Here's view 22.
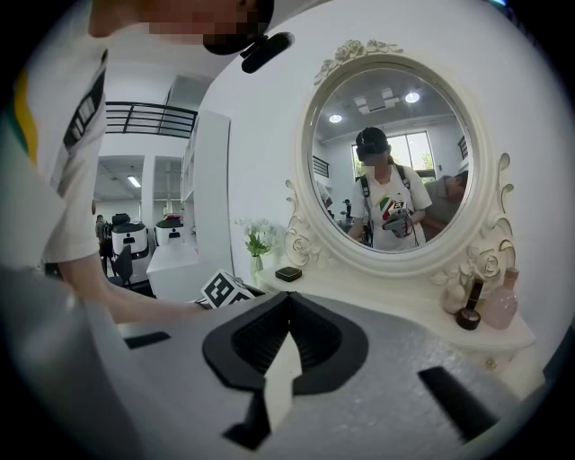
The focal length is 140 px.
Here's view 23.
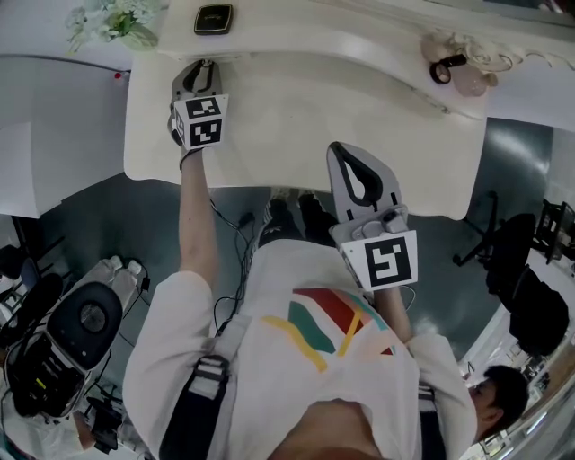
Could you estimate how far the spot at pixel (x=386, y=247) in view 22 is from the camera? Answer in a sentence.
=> The spot at pixel (x=386, y=247) in view 22 sits 0.300 m from the camera.
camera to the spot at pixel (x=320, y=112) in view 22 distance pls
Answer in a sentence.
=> Looking through the camera, the spot at pixel (x=320, y=112) in view 22 is about 0.387 m away.
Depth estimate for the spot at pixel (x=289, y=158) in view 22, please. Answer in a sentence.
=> Looking through the camera, the spot at pixel (x=289, y=158) in view 22 is about 0.457 m away.
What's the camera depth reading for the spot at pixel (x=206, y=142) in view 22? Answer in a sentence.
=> The distance between the lens and the spot at pixel (x=206, y=142) in view 22 is 0.822 m.
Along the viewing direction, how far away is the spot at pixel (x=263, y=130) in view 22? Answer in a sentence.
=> The depth of the spot at pixel (x=263, y=130) in view 22 is 0.601 m.
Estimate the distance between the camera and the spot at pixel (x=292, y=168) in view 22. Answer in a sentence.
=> The distance from the camera to the spot at pixel (x=292, y=168) in view 22 comes out to 0.454 m.
